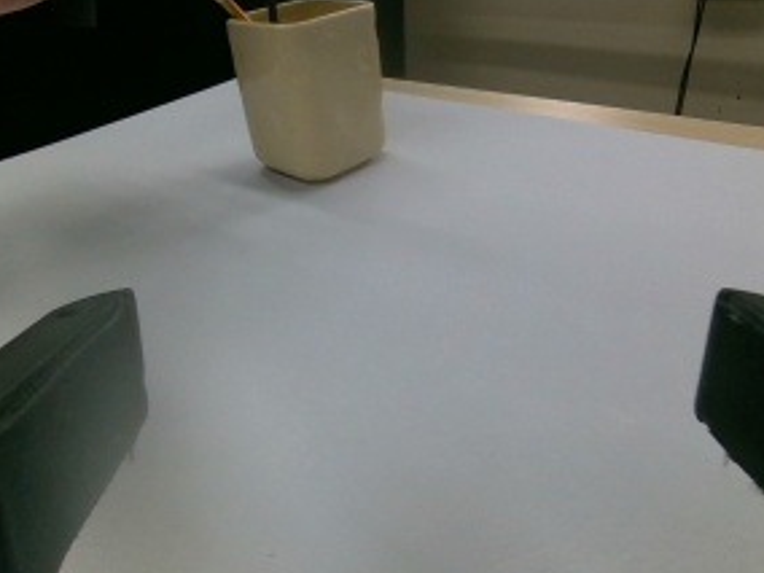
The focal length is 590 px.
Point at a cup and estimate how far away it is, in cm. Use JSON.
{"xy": [308, 57], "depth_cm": 36.8}
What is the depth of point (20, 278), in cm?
35.2
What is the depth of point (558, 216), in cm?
34.3
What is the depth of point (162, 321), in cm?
29.8
